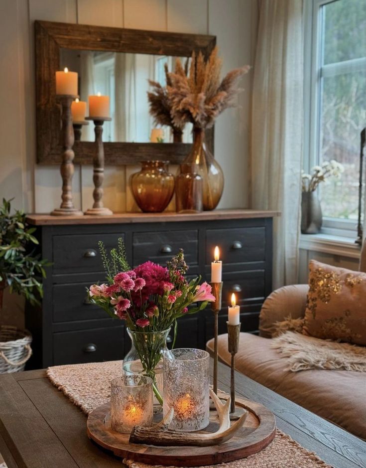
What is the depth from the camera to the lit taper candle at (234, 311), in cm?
153.3
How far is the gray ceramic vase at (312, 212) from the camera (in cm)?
383.4
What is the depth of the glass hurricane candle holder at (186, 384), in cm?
155.4
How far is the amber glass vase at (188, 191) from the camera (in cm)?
349.0
